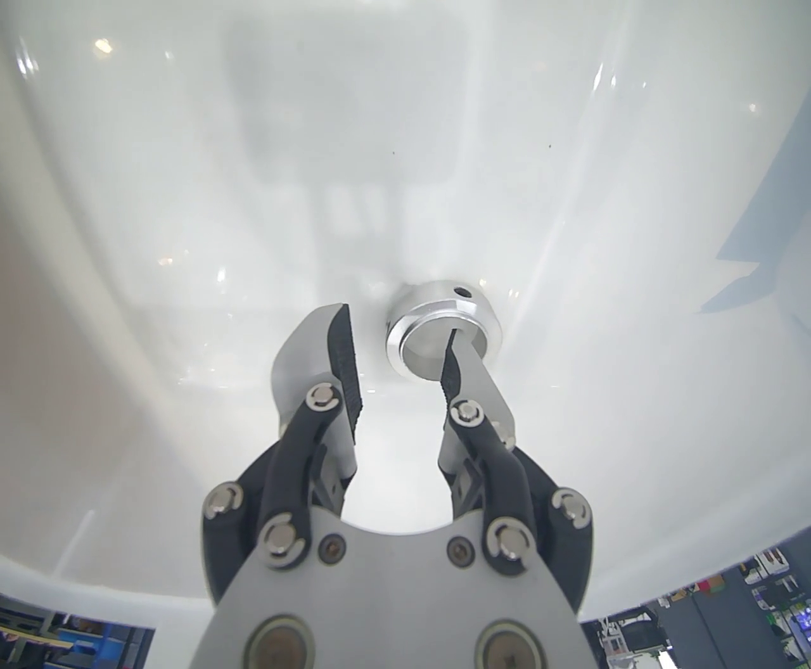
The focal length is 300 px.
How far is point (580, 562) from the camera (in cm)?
6.2
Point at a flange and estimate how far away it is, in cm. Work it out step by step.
Pixel: (423, 317)
Endpoints: (386, 346), (491, 308)
Size in pixels = √((491 - 386)² + (346 - 308)²) = 112 px
Real size ≈ 4.5 cm
Depth = focal length · real size / size in pixels = 300 · 4.5 / 112 = 12.1 cm
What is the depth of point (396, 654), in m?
0.045
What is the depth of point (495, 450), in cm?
7.8
